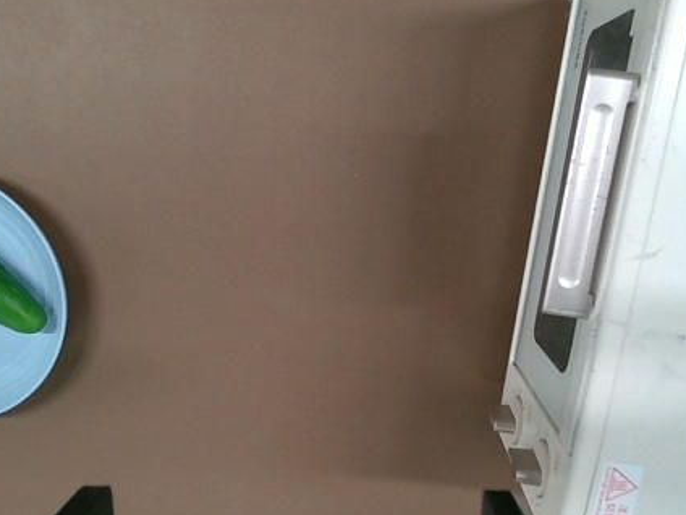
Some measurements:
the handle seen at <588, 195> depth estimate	33.4 centimetres.
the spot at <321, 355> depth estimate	55.4 centimetres.
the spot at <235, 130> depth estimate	52.3 centimetres.
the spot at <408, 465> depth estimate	57.1 centimetres.
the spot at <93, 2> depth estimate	50.8 centimetres.
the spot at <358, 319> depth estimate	54.8 centimetres.
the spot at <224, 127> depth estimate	52.3 centimetres.
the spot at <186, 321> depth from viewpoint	55.2 centimetres.
